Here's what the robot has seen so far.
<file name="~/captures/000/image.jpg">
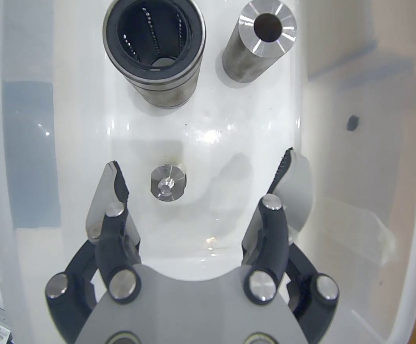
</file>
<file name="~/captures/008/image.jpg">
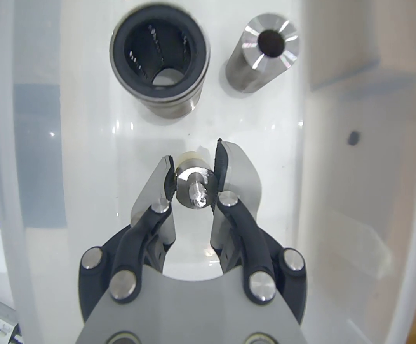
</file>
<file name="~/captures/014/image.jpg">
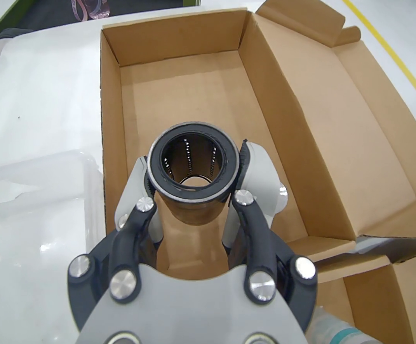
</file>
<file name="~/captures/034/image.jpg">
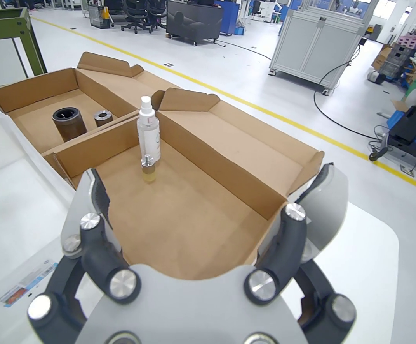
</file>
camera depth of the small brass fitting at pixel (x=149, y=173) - 34.6 centimetres.
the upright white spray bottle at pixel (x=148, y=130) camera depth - 32.4 centimetres.
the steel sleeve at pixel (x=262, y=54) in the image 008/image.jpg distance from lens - 11.0 centimetres.
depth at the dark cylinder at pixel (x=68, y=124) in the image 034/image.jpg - 34.7 centimetres.
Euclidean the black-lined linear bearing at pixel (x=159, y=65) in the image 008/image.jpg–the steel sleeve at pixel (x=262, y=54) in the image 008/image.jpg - 7.7 centimetres.
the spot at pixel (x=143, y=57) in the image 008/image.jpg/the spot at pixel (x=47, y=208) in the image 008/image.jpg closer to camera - The spot at pixel (x=143, y=57) in the image 008/image.jpg.
